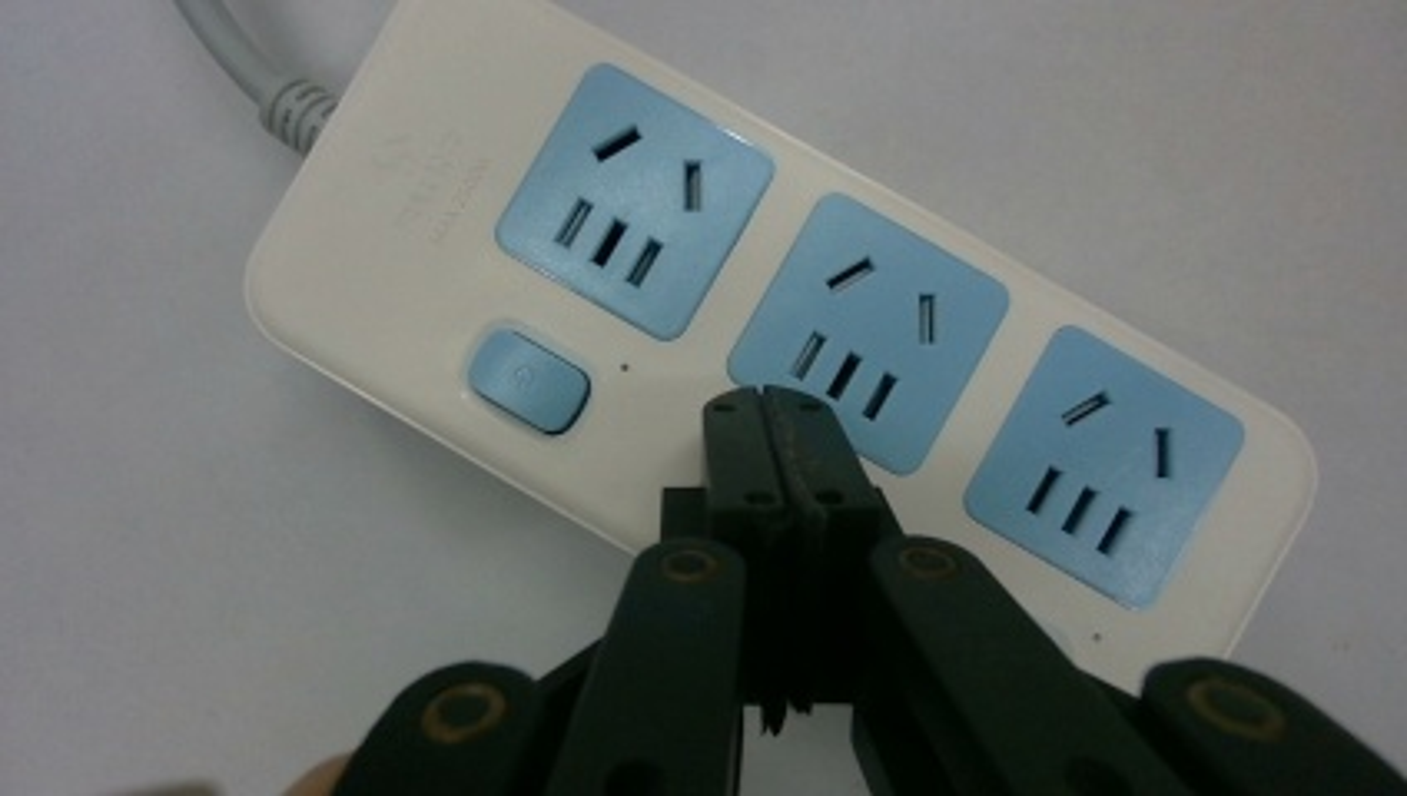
**On the horizontal interval spanning the centers of the switch located at 532,383 and the strip located at 781,300, which end, left or right, is the strip located at 781,300 at?**
Right

**If someone named the wrong side of the switch located at 532,383 for the strip located at 781,300 from the camera's view, which side would a correction say: left or right?**
Right

